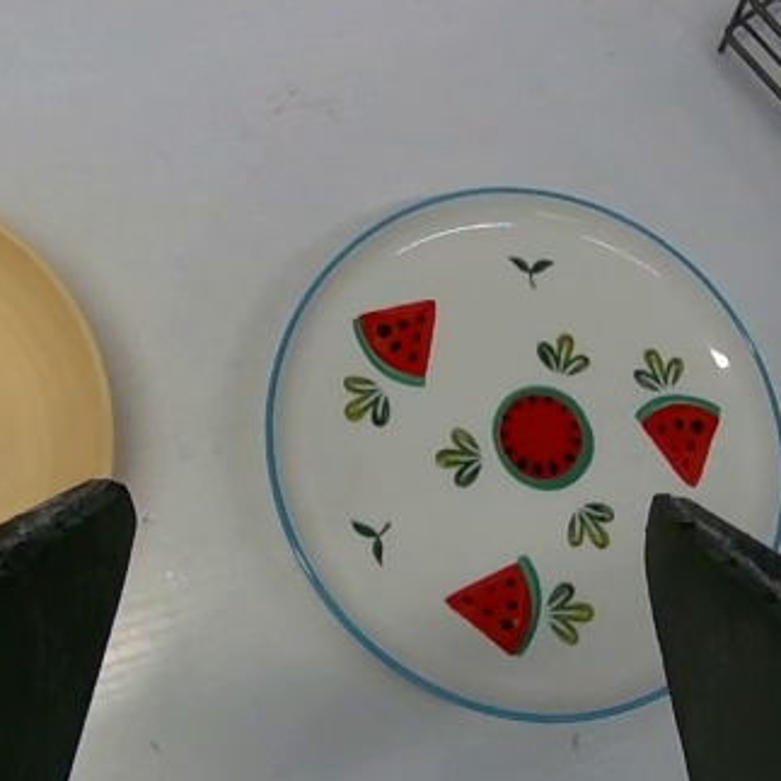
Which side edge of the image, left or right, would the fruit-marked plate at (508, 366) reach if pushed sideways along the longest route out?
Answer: Left
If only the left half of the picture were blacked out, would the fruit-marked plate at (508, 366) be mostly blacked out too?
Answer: No
